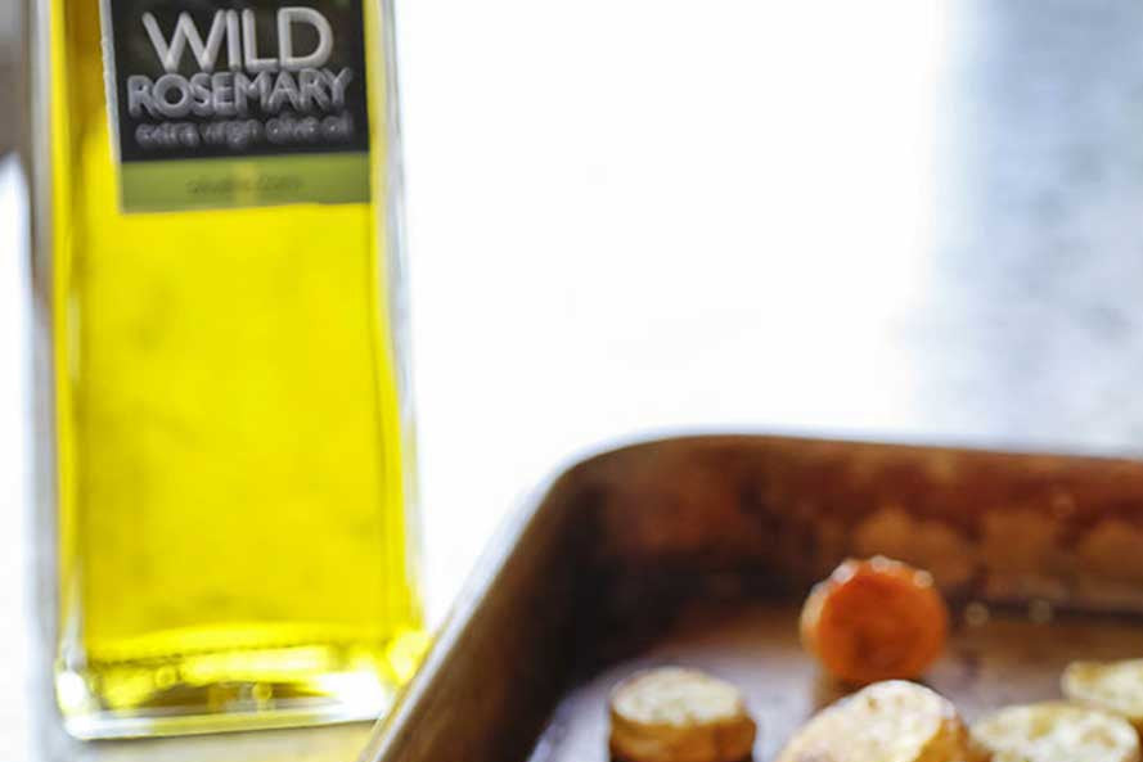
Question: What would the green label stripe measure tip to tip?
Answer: Somewhere around 1.7 inches.

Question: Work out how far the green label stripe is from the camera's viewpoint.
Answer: Roughly 23.7 inches from the viewpoint.

